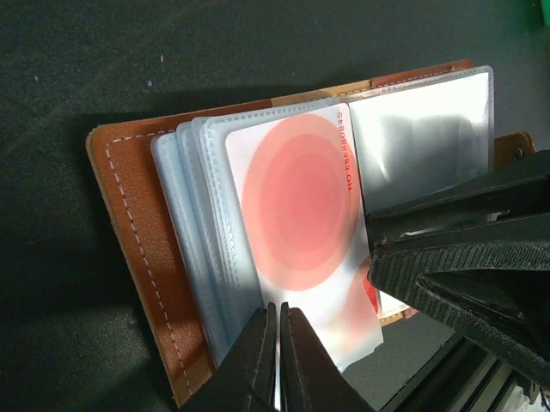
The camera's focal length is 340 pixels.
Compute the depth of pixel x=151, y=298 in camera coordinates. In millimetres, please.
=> 83 mm or so.
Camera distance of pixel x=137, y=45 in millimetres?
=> I'd estimate 86 mm.
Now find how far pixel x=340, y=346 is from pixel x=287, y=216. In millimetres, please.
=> It's about 55 mm.
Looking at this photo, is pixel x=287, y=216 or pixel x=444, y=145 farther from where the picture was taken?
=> That would be pixel x=444, y=145.
